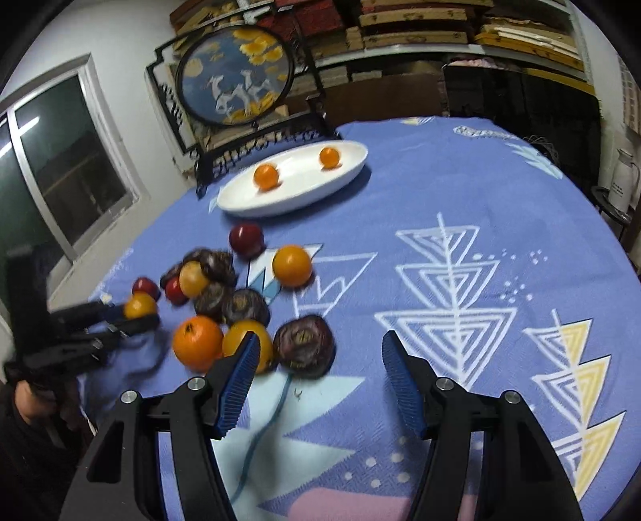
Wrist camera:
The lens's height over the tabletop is fifteen centimetres.
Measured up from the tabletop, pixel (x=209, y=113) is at nineteen centimetres.
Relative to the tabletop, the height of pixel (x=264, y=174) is four centimetres.
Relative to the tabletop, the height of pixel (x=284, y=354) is two centimetres.
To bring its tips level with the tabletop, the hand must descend four centimetres.
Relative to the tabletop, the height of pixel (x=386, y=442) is zero centimetres.
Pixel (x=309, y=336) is two centimetres above the tabletop.
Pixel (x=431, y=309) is zero centimetres above the tabletop.
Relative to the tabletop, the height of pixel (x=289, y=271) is two centimetres.
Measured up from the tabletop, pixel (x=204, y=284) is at two centimetres.
